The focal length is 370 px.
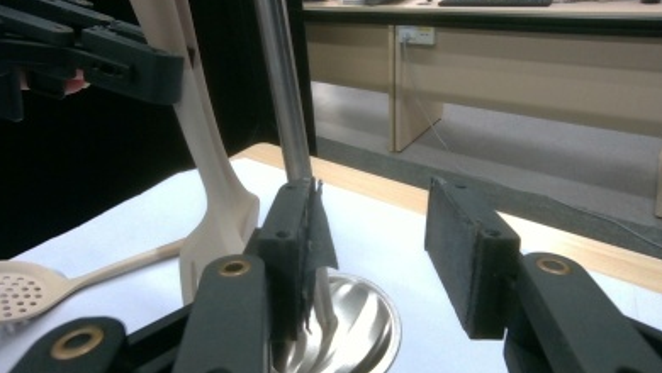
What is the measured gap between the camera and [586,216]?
1420 millimetres

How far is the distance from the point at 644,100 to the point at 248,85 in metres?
1.44

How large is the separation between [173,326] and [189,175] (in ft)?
2.11

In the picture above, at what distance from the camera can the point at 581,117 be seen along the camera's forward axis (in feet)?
4.50

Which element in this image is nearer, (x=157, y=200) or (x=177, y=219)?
(x=177, y=219)

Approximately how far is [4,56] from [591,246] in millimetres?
564

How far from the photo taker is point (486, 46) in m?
1.46

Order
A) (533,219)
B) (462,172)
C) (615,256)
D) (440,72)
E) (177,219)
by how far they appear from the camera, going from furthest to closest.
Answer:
(462,172) > (440,72) > (533,219) > (177,219) > (615,256)

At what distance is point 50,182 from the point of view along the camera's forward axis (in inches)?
37.23

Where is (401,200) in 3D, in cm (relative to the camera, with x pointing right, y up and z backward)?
(11.0, -2.2, -57.3)

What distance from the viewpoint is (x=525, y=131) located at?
2038 mm

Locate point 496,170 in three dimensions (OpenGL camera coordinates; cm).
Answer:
(79.2, 7.7, -174.0)

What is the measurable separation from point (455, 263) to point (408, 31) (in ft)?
5.59

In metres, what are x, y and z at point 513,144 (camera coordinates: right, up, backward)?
(0.967, 0.221, -1.923)

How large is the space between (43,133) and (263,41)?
3.149 feet

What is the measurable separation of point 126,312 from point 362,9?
153.2cm

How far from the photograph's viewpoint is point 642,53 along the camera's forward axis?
116.7cm

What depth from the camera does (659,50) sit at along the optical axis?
1.14m

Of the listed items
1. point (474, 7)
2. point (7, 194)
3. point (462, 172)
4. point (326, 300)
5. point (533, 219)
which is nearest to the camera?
point (326, 300)

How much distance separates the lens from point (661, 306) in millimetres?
358

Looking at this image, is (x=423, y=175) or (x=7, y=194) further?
(x=423, y=175)

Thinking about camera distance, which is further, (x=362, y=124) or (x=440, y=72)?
(x=362, y=124)

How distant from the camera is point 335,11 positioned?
1.67 meters
